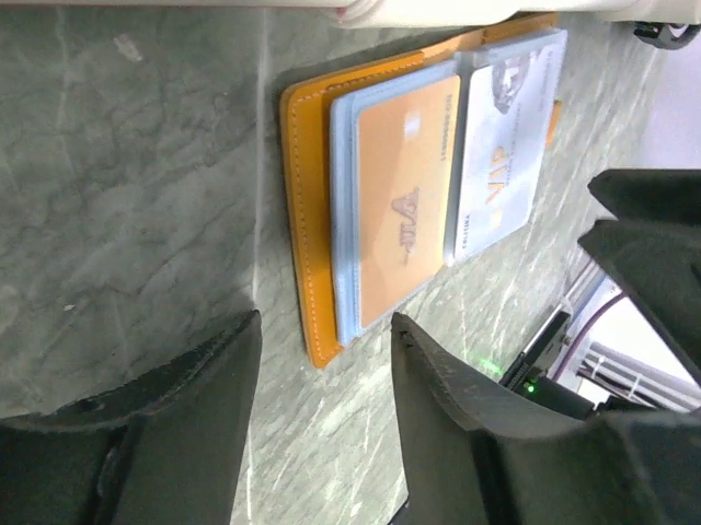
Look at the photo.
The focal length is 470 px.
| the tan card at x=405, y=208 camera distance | 6.8 inches. |
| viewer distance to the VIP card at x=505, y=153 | 8.2 inches. |
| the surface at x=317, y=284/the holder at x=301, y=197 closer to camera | The holder at x=301, y=197. |
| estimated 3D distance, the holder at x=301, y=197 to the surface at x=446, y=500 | 3.6 inches. |
